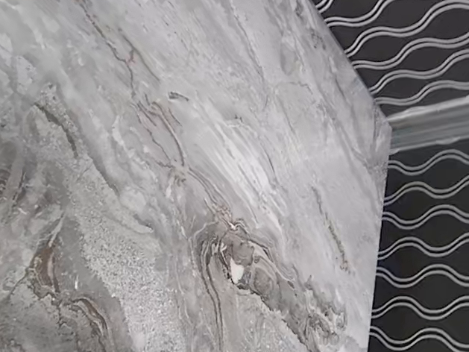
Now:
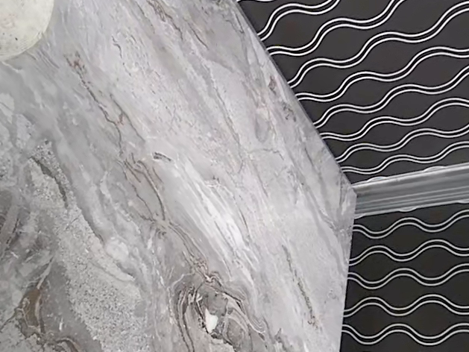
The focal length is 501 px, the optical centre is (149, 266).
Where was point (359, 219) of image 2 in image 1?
[395, 155]
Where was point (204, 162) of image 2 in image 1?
[225, 100]
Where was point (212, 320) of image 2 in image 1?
[237, 270]
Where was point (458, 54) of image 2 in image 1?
out of view
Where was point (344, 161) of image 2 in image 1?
[378, 92]
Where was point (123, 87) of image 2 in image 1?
[133, 20]
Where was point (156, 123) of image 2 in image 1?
[171, 59]
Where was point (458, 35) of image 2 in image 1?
out of view
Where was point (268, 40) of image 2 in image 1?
out of view
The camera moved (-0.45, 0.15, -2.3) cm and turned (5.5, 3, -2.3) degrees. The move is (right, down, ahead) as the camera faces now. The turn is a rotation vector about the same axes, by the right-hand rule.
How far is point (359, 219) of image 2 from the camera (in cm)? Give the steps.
Same point in image 1: (395, 155)
Lens distortion: small, but non-square pixels can throw off triangulation
Depth ≈ 79.7 cm
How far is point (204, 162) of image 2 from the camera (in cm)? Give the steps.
Same point in image 1: (225, 100)
Lens distortion: small, but non-square pixels can throw off triangulation
Depth ≈ 46.9 cm
